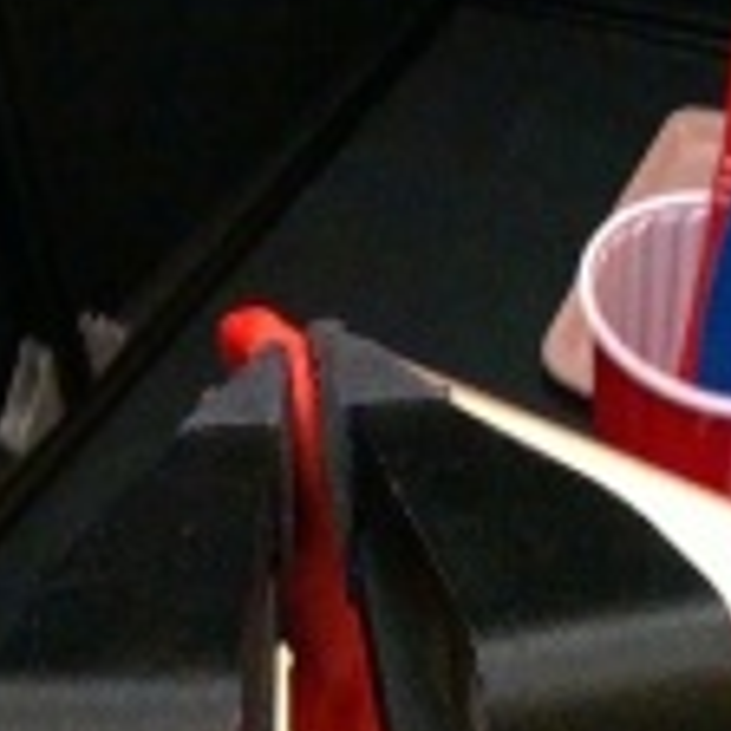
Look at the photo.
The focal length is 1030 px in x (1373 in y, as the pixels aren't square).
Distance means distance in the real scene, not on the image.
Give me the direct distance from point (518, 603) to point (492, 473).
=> 2 centimetres
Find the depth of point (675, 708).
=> 8 centimetres
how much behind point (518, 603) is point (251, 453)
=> 3 centimetres
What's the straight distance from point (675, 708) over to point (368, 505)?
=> 4 centimetres
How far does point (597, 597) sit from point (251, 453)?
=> 4 centimetres
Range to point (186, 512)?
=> 10 centimetres
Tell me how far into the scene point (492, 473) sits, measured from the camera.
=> 10 centimetres
